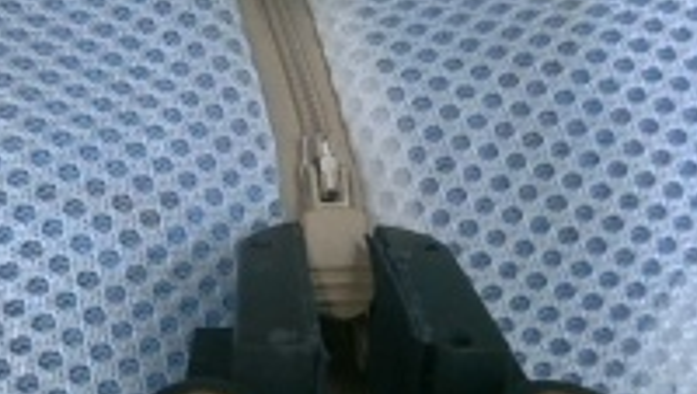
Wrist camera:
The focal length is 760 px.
How much is the distance from the surface at (385, 127) to the surface at (231, 221)? Around 1.0 in.
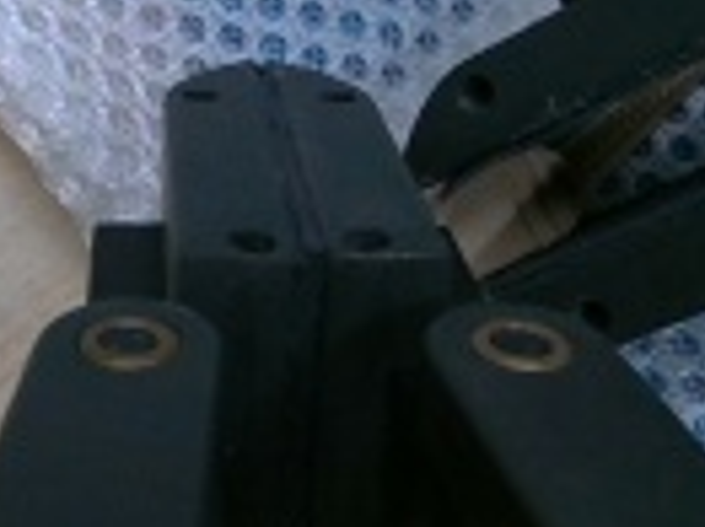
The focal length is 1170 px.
How much is the distance from the surface at (336, 271) to the surface at (395, 77)? Around 2.2 in.
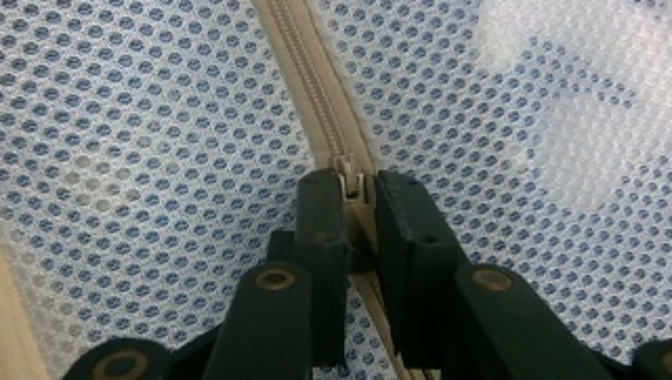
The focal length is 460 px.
How much is the distance from the surface at (53, 32) to the surface at (639, 51)? Around 5.8 in.
